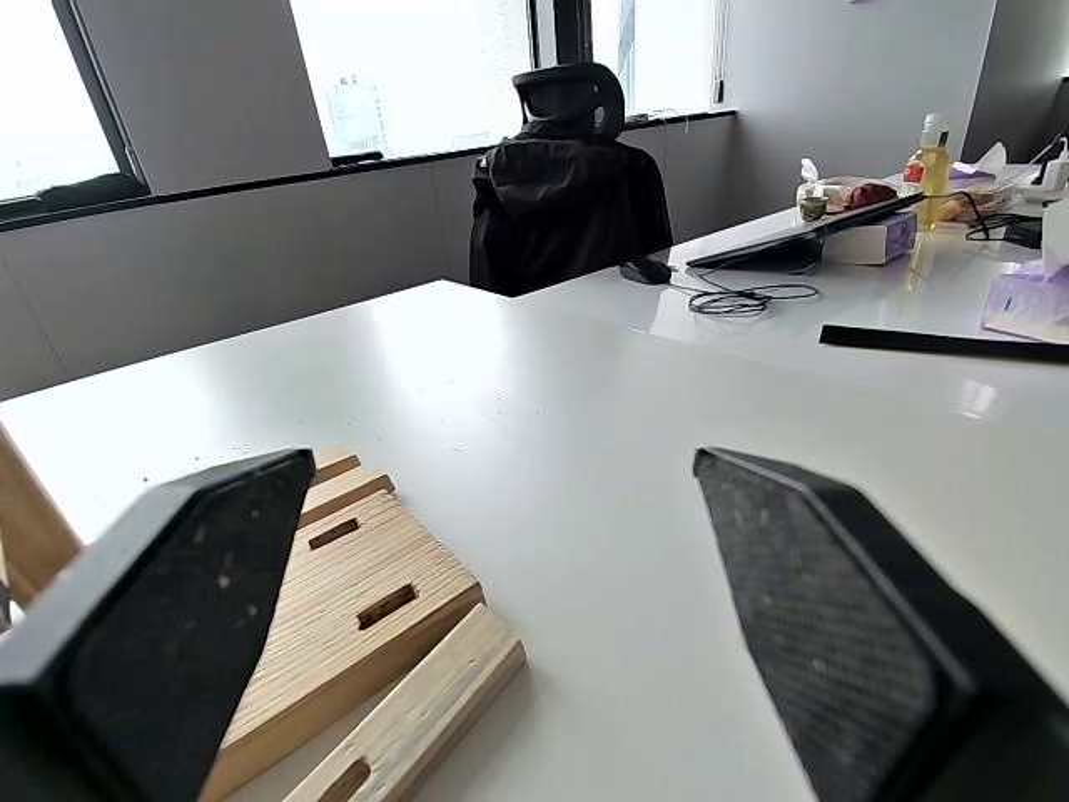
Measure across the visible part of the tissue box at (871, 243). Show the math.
Real size ≈ 6.3 cm
Opposite edges: (866, 227), (879, 265)
Apparent size = √((879 − 866)² + (265 − 227)²) = 40 px
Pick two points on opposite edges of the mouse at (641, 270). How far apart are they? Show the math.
Real size ≈ 8.7 cm
Opposite edges: (620, 270), (670, 270)
Apparent size = 670 − 620 = 50 px
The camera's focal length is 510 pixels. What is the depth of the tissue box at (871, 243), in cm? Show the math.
Distance = focal length × real size ÷ apparent size = 510 × 6.3 ÷ 40 = 80.3 cm
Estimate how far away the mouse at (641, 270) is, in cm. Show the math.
Distance = focal length × real size ÷ apparent size = 510 × 8.7 ÷ 50 = 88.7 cm
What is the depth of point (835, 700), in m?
0.06
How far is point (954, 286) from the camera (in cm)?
69.8
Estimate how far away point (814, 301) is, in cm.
71.2
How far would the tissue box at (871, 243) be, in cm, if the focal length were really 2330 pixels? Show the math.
Distance = focal length × real size ÷ apparent size = 2330 × 6.3 ÷ 40 = 367.0 cm
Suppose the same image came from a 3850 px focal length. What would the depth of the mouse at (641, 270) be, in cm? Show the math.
Distance = focal length × real size ÷ apparent size = 3850 × 8.7 ÷ 50 = 669.9 cm
